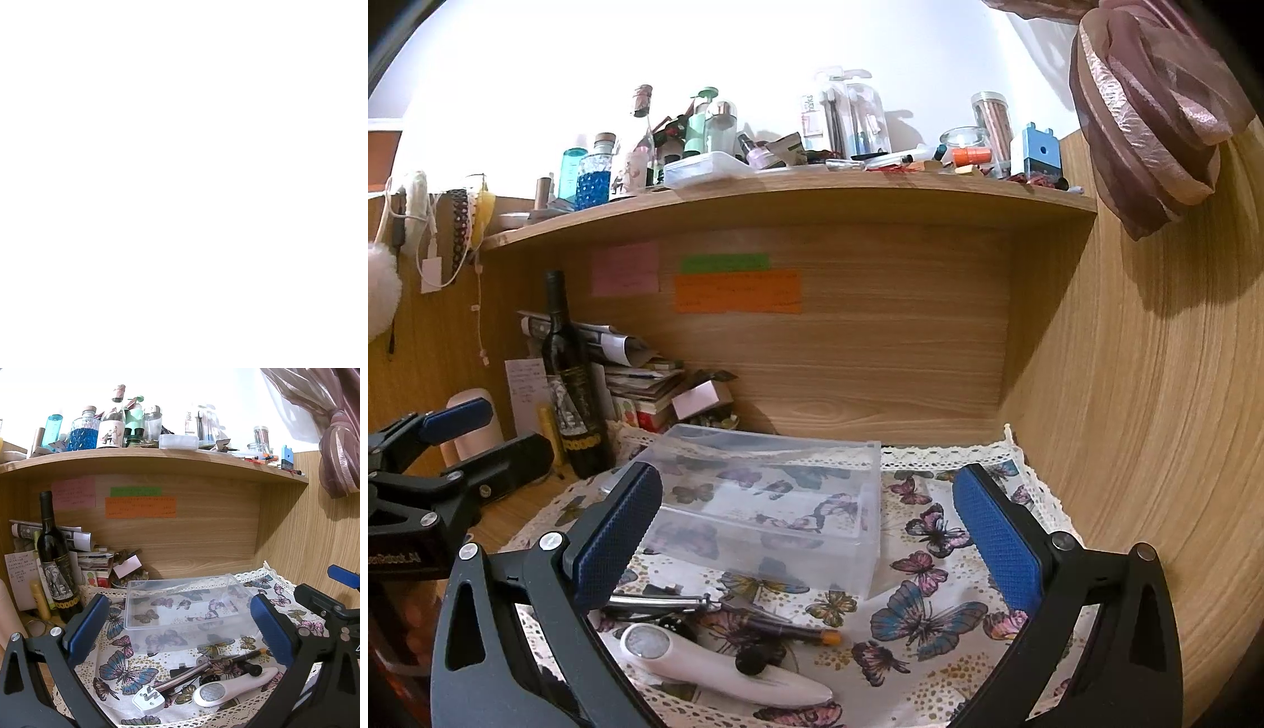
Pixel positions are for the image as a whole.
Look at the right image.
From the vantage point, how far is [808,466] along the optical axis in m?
0.464

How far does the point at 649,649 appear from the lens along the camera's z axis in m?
0.162

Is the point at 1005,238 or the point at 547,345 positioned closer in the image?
the point at 547,345

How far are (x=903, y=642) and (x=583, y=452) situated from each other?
446mm

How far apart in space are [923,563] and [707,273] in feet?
1.591

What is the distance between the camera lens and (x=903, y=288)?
1.563 ft

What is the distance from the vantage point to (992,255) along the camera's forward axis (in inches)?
17.24

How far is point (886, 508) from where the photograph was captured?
0.374 m

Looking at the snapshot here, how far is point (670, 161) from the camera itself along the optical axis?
1.136 ft

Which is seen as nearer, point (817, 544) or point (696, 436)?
point (817, 544)

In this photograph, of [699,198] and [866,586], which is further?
[699,198]

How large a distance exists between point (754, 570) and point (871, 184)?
1.135 feet

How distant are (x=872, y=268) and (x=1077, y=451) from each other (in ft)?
1.176

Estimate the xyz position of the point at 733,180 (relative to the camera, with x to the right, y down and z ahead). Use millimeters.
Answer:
(-62, -165, 261)

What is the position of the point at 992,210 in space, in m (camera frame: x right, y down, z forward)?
(0.196, -0.170, 0.299)

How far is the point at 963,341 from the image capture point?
48.3 centimetres

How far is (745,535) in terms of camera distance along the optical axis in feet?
0.835
